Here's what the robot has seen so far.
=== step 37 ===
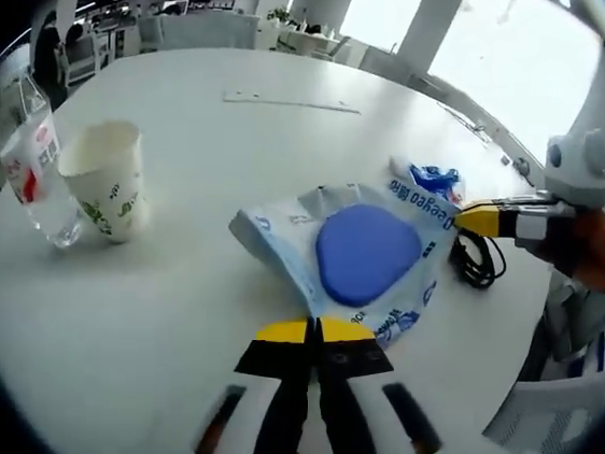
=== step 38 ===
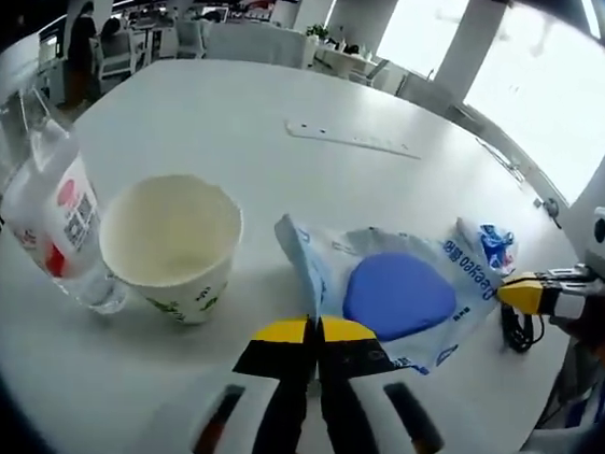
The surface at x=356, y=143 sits 379 mm from the camera.
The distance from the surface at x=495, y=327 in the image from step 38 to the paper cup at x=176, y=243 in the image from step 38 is 347 mm.
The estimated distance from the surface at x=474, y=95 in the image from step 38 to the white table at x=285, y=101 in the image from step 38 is 2791 mm.
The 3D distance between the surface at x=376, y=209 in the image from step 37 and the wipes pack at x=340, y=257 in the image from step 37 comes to 72 mm.
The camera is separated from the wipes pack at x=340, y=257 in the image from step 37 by 151 mm.
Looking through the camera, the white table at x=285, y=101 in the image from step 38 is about 441 mm away.
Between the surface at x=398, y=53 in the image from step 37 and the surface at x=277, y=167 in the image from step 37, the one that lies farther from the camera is the surface at x=398, y=53 in the image from step 37.
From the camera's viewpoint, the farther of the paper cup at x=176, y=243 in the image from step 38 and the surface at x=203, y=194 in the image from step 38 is the paper cup at x=176, y=243 in the image from step 38.
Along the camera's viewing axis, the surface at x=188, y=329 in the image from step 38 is 133 mm out.
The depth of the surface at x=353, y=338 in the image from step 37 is 87 mm.
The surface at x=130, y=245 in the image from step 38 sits 100 mm from the camera.
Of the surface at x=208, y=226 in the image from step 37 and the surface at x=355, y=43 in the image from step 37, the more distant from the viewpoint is the surface at x=355, y=43 in the image from step 37.
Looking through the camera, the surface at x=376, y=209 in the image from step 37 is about 197 mm away.
